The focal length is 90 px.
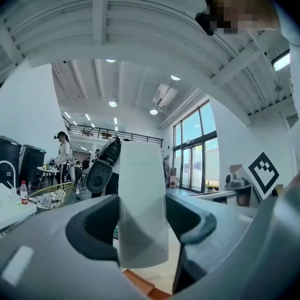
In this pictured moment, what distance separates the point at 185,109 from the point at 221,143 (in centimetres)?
291.4

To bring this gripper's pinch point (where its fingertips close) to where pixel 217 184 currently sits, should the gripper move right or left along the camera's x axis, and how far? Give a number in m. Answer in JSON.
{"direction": "right", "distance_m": 2.614}

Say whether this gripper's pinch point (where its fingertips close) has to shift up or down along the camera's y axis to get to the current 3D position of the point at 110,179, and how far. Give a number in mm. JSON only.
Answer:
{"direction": "down", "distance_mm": 399}

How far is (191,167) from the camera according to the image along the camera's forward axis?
431.8 cm

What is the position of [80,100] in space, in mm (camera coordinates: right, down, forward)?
(-5292, -3945, 5177)

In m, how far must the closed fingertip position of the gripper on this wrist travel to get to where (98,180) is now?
1.281

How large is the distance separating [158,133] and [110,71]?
5.262m

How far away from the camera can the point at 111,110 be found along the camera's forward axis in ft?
19.665

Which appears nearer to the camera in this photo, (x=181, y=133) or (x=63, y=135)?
(x=63, y=135)

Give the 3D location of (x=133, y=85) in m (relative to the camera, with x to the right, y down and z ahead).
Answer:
(-0.929, -3.912, 4.651)

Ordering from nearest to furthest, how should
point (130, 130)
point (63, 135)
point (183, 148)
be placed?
1. point (63, 135)
2. point (183, 148)
3. point (130, 130)

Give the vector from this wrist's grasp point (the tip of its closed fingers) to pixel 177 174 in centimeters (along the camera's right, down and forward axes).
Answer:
(170.3, 144.1, 509.5)

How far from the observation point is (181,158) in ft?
16.813

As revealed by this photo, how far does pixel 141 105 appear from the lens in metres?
6.078

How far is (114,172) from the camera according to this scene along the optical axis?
1.221 metres

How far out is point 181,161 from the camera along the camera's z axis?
5.067 m

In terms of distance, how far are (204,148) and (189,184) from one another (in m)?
1.902

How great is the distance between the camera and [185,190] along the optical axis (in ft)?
13.951

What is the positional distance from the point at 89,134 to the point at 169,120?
5727 mm

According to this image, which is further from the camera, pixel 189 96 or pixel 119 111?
pixel 119 111

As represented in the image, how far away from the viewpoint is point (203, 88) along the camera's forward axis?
3.995ft

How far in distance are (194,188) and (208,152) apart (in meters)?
1.816

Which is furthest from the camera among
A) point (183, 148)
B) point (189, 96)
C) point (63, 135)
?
point (183, 148)

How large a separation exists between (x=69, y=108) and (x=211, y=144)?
945.1 centimetres

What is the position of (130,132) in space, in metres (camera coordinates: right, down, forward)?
(-1.356, -1.254, 6.208)

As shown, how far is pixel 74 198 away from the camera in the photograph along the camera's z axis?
1484mm

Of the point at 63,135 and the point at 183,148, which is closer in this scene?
the point at 63,135
